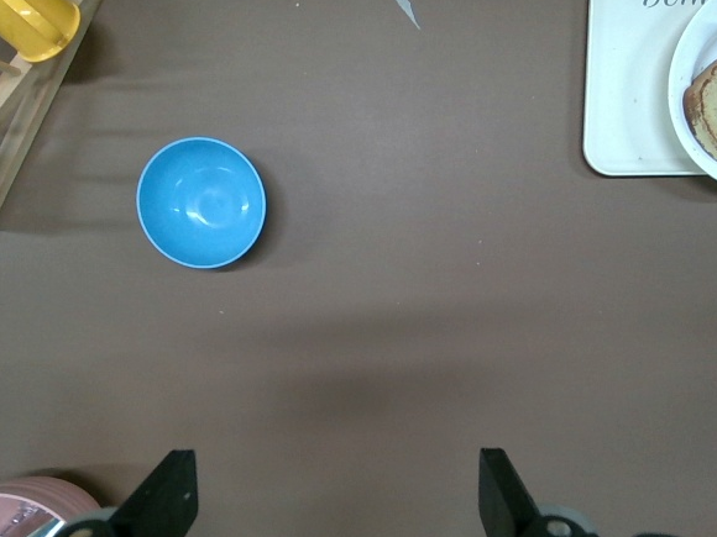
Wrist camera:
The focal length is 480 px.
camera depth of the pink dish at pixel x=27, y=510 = 557 millimeters
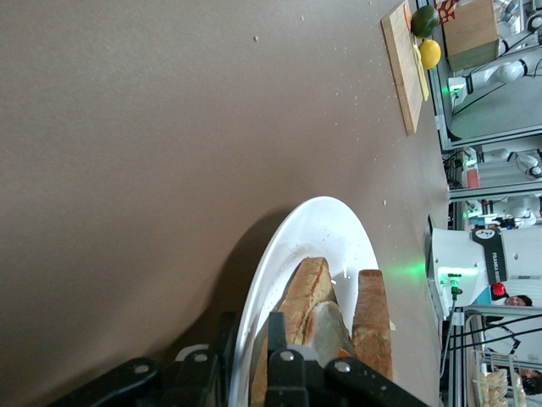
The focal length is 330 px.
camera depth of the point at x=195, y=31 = 183 millimeters
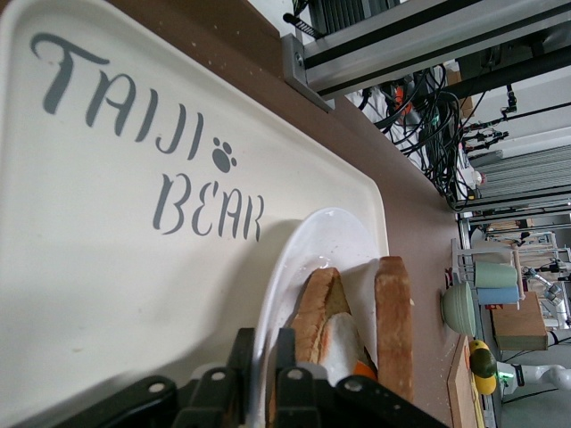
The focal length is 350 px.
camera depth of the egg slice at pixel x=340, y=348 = 201 millimeters
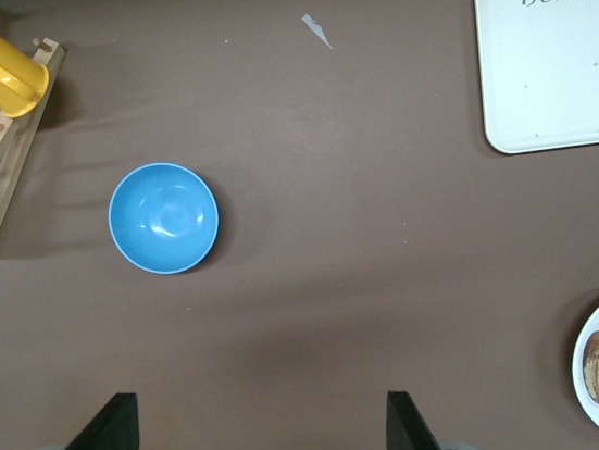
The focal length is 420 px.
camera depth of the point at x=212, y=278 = 563 millimeters
